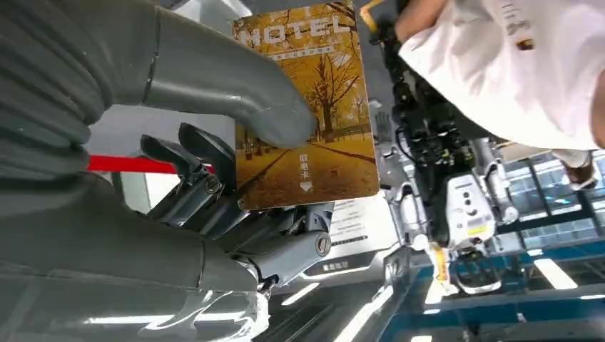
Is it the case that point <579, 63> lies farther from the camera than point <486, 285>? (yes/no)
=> no
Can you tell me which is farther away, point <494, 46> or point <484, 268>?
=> The more distant is point <484, 268>.
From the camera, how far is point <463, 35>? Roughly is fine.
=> Around 597 mm.
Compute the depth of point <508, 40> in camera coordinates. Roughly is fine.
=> Around 551 mm.
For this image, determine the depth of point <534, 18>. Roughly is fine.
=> Close to 539 mm.
